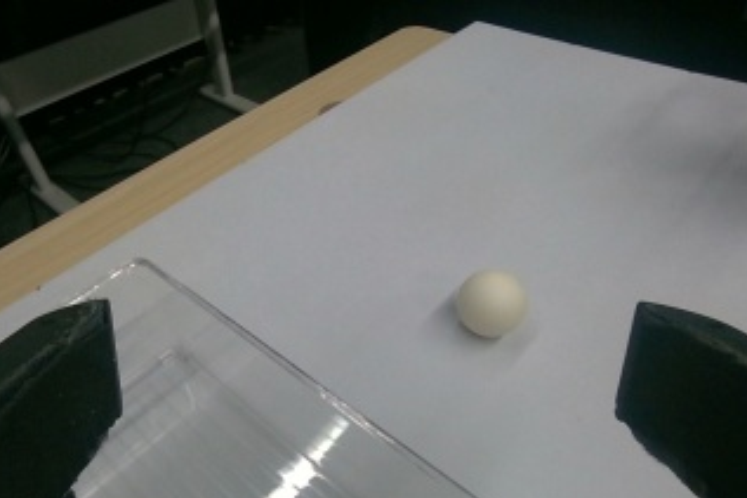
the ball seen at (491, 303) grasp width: 0.04m.
